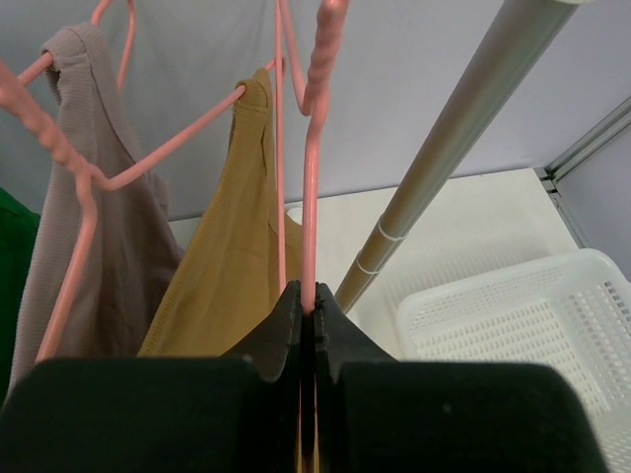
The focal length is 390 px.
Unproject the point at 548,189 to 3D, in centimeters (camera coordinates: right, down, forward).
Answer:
(45.7, -9.9, 75.2)

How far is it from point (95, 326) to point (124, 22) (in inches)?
8.99

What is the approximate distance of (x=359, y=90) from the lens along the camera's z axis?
0.433 m

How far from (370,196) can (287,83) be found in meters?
0.295

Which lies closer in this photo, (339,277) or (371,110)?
(371,110)

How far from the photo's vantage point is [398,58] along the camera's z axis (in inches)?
15.98

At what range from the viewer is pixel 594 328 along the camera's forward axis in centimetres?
56.0

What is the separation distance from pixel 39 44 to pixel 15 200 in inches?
4.80

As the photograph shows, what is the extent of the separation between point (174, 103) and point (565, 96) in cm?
54.0

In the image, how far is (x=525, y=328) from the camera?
0.581 meters

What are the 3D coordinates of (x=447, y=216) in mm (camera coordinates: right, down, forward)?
(222, -41, 655)

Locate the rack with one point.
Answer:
(449, 163)

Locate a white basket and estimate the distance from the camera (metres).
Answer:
[532,325], 0.586 metres

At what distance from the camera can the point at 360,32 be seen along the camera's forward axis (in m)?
0.362

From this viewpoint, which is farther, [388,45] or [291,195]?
[291,195]

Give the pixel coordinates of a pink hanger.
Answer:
[312, 187]

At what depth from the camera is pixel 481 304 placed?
21.61 inches

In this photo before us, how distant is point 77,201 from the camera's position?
19.9 cm

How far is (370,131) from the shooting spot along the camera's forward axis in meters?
0.507

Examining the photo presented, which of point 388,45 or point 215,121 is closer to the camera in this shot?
point 388,45
